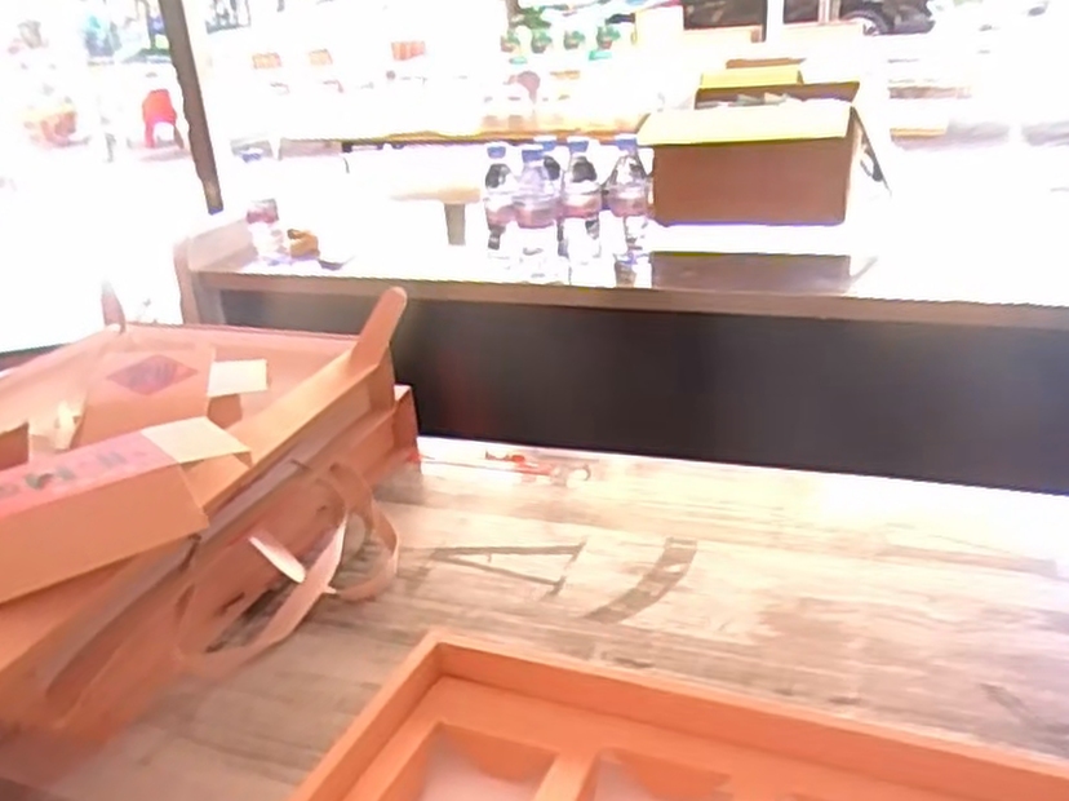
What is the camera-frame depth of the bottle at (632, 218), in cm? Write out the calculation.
Edges: (627, 137), (627, 286)
True size parallel to the image plane ≈ 22.0 cm
Apparent size = 286 − 137 = 149 px
Focal length ≈ 950 px
Depth = focal length × true size ÷ apparent size = 950 × 22.0 ÷ 149 = 140.3 cm
